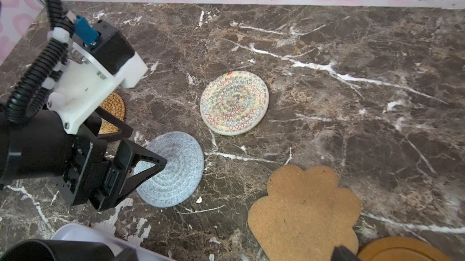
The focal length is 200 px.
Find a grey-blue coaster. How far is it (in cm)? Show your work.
Location: (173, 184)
Opposite edges: (164, 207), (180, 132)
Apparent size = √((180 - 164)² + (207 - 132)²) = 77 px
True size ≈ 10.4 cm
Depth = focal length · true size / apparent size = 200 · 10.4 / 77 = 27.0 cm
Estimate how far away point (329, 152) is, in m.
0.254
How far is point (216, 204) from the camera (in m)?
0.262
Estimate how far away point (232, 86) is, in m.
0.312
